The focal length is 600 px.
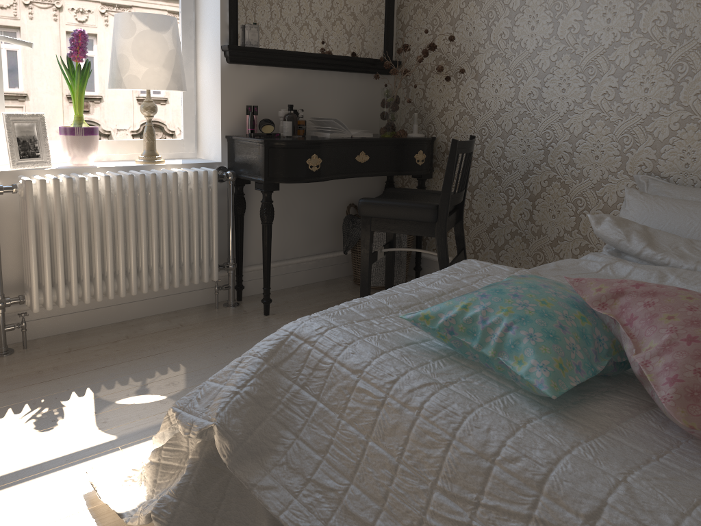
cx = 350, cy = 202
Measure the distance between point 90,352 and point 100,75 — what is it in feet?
4.05

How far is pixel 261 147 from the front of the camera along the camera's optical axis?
2.68 m

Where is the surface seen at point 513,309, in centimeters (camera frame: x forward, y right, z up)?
(109, 30, -20)

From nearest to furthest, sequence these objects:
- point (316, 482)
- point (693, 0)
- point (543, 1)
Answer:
1. point (316, 482)
2. point (693, 0)
3. point (543, 1)

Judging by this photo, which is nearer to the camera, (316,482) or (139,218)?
(316,482)

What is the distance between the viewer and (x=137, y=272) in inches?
103

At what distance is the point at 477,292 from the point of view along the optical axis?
1184 millimetres

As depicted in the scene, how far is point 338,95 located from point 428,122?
1.71 feet

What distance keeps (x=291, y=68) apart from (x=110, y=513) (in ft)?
7.20

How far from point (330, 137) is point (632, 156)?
1.36 m

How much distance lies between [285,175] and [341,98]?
820 mm

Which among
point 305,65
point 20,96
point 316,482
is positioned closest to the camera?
point 316,482

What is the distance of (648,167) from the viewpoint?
2461 millimetres

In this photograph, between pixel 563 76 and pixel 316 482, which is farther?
pixel 563 76

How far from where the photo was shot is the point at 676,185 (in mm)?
2282

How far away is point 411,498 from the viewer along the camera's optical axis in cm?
97

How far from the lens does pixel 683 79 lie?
2332mm

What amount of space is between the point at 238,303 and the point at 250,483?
1.87 metres

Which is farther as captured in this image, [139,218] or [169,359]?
[139,218]

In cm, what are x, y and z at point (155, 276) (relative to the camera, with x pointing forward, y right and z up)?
(261, -84, -32)

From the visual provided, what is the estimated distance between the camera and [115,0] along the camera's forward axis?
2.75 m

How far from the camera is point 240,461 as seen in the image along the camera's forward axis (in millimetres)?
1173

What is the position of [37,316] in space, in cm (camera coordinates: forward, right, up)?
(247, -128, -47)
